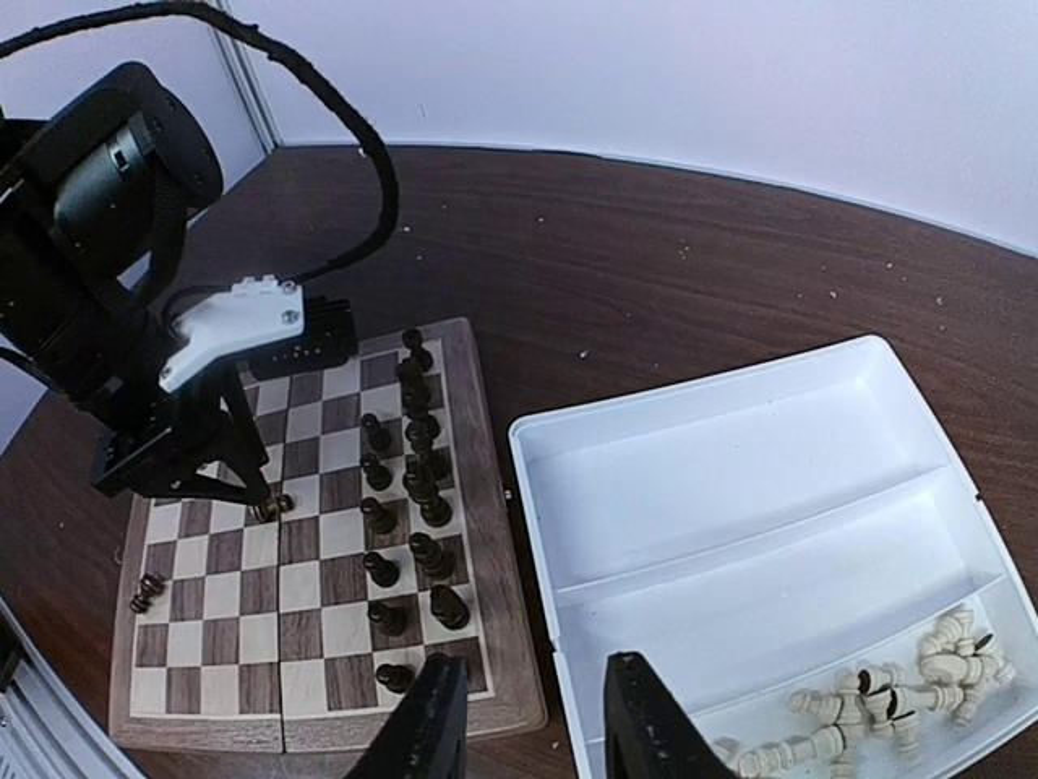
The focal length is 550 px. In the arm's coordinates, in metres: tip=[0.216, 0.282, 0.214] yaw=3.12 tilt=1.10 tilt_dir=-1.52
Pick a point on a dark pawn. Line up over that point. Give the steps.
Dark pawn: pixel (448, 609)
Going straight down, the gripper lands at: (587, 730)
Gap right in the picture ≈ -0.063 m
Gap up in the picture ≈ 0.060 m
Picture right, in the arm's axes = (cos(yaw), sin(yaw)) = (cos(3.12), sin(3.12)) = (-1.000, 0.022)
Picture up, in the arm's axes = (-sin(yaw), cos(yaw)) = (-0.022, -1.000)
Move = gap right × picture right + gap up × picture up = -0.063 × (-1.000, 0.022) + 0.060 × (-0.022, -1.000) = (0.062, -0.061) m
New position = tip + move = (0.216, 0.282) + (0.062, -0.061) = (0.278, 0.221) m
Distance to move = √(0.062² + (-0.061)²) = 0.087 m
Lined up to begin with (within 0.02 m)? 0.087 ≥ 0.02, so no
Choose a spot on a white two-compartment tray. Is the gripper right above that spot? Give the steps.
White two-compartment tray: pixel (763, 528)
Going straight down, the gripper lands at: (587, 730)
Gap right in the picture ≈ 0.111 m
Gap up in the picture ≈ 0.109 m
Picture right, in the arm's axes = (cos(yaw), sin(yaw)) = (cos(3.12), sin(3.12)) = (-1.000, 0.022)
Picture up, in the arm's axes = (-sin(yaw), cos(yaw)) = (-0.022, -1.000)
Move = gap right × picture right + gap up × picture up = 0.111 × (-1.000, 0.022) + 0.109 × (-0.022, -1.000) = (-0.113, -0.107) m
New position = tip + move = (0.216, 0.282) + (-0.113, -0.107) = (0.103, 0.175) m
Distance to move = √((-0.113)² + (-0.107)²) = 0.156 m
Lined up (within 0.02 m)? 0.156 ≥ 0.02, so no
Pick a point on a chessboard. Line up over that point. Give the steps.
Chessboard: pixel (257, 649)
Going straight down, the gripper lands at: (587, 730)
Gap right in the picture ≈ -0.189 m
Gap up in the picture ≈ 0.037 m
Picture right, in the arm's axes = (cos(yaw), sin(yaw)) = (cos(3.12), sin(3.12)) = (-1.000, 0.022)
Picture up, in the arm's axes = (-sin(yaw), cos(yaw)) = (-0.022, -1.000)
Move = gap right × picture right + gap up × picture up = -0.189 × (-1.000, 0.022) + 0.037 × (-0.022, -1.000) = (0.188, -0.041) m
New position = tip + move = (0.216, 0.282) + (0.188, -0.041) = (0.404, 0.241) m
Distance to move = √(0.188² + (-0.041)²) = 0.192 m
Lined up to begin with (within 0.02 m)? 0.192 ≥ 0.02, so no
